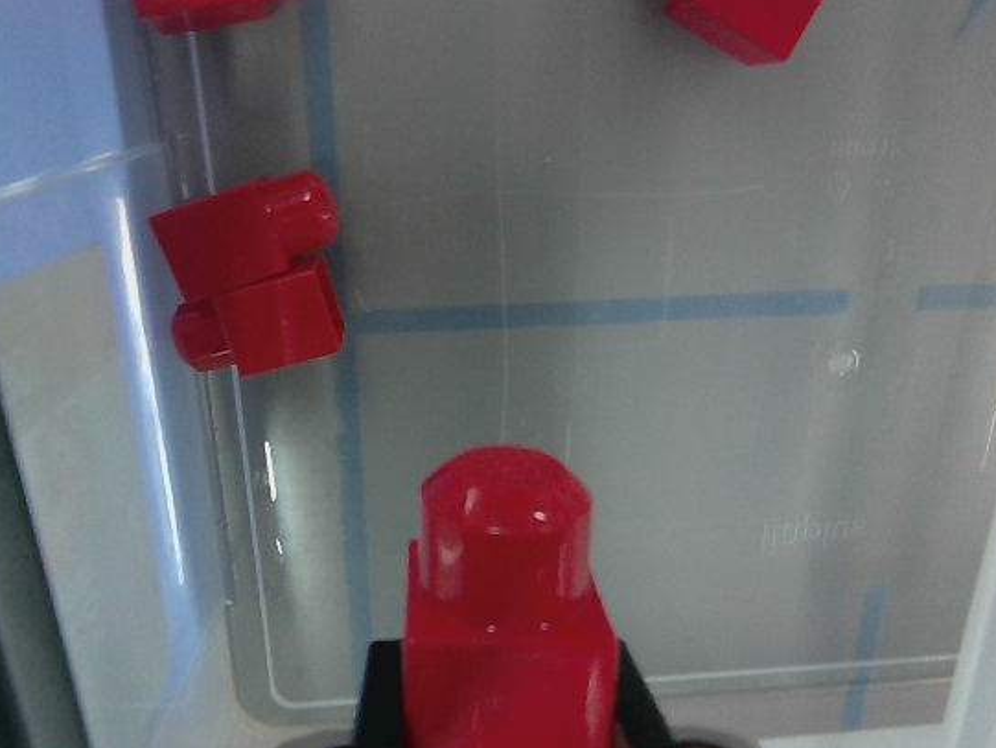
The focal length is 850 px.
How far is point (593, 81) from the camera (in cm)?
32.5
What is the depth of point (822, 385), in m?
0.372
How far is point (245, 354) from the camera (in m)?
0.315
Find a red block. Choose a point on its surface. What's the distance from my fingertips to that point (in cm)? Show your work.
Where the fingertips would meet: pixel (496, 690), depth ≈ 16.0 cm
Red block: pixel (509, 680), depth ≈ 13.1 cm
Ahead = object depth − fingertip depth = 13.1 − 16.0 = -2.9 cm
Right of the fingertips ≈ 0.0 cm
Down from the fingertips ≈ -1.2 cm
Distance = √(ahead² + right² + down²) = √((-2.9)² + 0.0² + (-1.2)²) = 3.1 cm
